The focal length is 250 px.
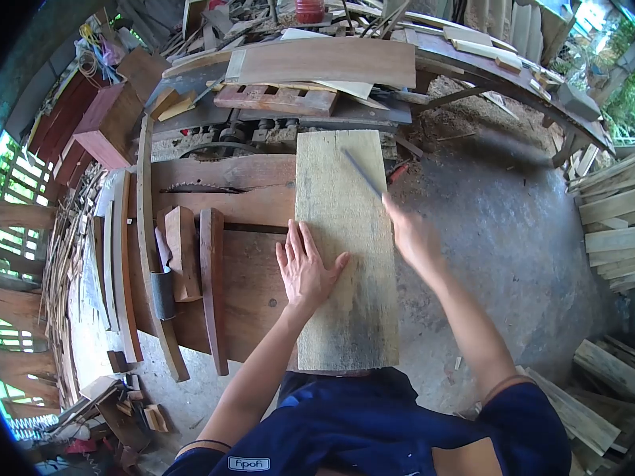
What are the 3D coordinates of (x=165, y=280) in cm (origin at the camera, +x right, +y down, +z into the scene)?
(-31.1, 8.4, 42.1)

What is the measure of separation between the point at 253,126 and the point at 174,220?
41.0 centimetres

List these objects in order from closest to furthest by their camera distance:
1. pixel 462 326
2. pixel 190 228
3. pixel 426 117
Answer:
pixel 462 326
pixel 190 228
pixel 426 117

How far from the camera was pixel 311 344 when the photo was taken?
1.406 ft

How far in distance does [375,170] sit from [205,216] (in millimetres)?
372

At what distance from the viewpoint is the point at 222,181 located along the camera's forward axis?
0.550 metres

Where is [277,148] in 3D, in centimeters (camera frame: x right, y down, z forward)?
(-12.3, -26.8, 69.8)

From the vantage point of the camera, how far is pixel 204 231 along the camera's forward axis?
469mm

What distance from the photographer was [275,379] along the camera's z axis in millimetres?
325

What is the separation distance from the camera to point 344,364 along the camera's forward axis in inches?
16.17

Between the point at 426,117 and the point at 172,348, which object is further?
the point at 426,117

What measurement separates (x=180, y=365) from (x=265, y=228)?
0.375 m

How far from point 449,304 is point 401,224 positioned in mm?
160

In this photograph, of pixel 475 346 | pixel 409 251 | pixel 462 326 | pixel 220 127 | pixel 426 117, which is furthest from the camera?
pixel 426 117

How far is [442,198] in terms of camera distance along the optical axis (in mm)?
1339

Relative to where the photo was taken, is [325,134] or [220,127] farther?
[220,127]

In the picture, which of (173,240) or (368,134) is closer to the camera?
(173,240)

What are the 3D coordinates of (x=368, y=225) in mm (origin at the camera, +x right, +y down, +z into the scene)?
(99, -24, 468)

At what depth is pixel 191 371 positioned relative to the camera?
4.047 feet

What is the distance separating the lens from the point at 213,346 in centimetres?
42.9

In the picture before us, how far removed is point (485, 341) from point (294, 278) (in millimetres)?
337

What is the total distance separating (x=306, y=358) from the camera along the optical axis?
0.423 m

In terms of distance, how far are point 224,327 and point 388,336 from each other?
13.07 inches
